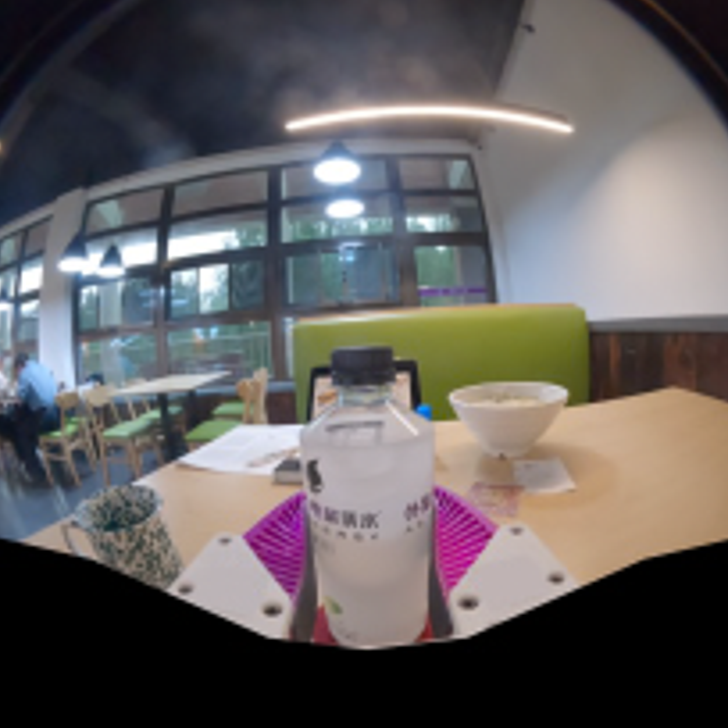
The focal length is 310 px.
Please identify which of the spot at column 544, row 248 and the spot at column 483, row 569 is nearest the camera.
The spot at column 483, row 569
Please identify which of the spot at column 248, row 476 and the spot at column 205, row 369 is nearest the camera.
The spot at column 248, row 476
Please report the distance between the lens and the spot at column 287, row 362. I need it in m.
2.77 meters
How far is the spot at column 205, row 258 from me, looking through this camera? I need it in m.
2.62 meters
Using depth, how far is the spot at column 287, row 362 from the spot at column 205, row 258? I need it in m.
1.32 meters
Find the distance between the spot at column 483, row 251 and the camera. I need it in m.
2.61 meters
